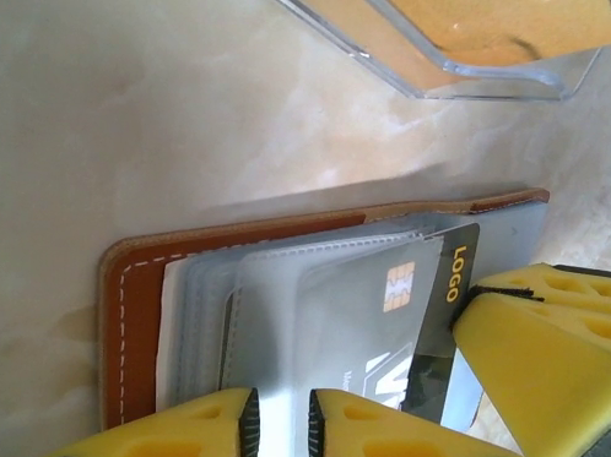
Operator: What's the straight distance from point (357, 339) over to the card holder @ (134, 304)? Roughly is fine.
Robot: About 52 millimetres apart.
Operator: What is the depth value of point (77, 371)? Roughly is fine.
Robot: It's 75 millimetres away.
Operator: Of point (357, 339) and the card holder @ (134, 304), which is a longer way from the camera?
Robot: Farther: point (357, 339)
